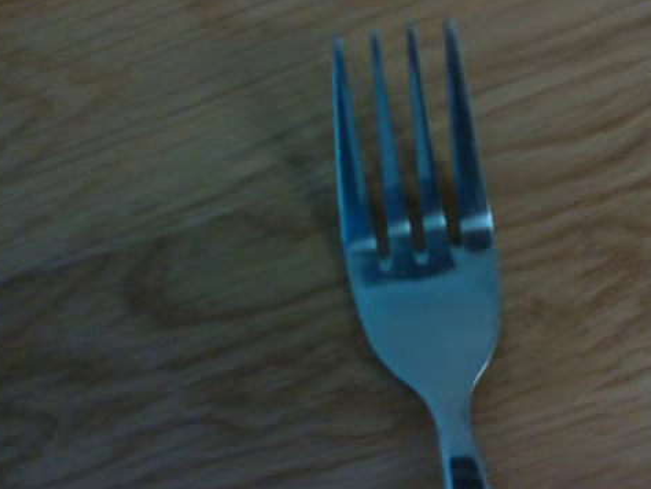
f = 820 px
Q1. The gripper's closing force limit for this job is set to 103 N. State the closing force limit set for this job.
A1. 103 N

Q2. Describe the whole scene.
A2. A shiny metal fork with four tines lies on a wooden surface with visible grain. Its tines point toward the top of the picture, and its handle runs out of view at the bottom. The lighting is dim and the image is slightly blurry.

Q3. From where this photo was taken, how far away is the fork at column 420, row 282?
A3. 6.1 inches from the camera.

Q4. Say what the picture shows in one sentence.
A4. The picture shows a four-tined metal fork resting on a wood-grain surface, with part of its handle out of view.

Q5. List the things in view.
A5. A metal fork and a wooden surface are in view.

